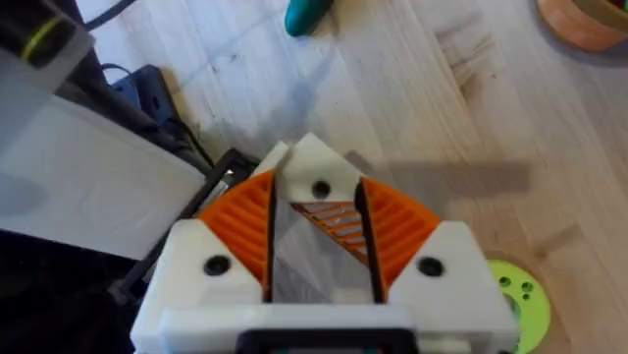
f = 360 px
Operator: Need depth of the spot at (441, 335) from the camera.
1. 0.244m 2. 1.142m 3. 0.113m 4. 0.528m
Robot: 3
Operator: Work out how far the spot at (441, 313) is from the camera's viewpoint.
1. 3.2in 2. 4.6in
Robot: 2
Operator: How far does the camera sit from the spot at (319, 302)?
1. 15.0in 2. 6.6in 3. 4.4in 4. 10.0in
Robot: 1
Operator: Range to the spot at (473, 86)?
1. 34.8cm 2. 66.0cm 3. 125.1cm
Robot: 1
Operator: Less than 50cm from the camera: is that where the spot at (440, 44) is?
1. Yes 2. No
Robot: 1
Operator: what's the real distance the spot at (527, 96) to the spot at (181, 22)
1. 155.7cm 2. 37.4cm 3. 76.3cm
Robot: 2
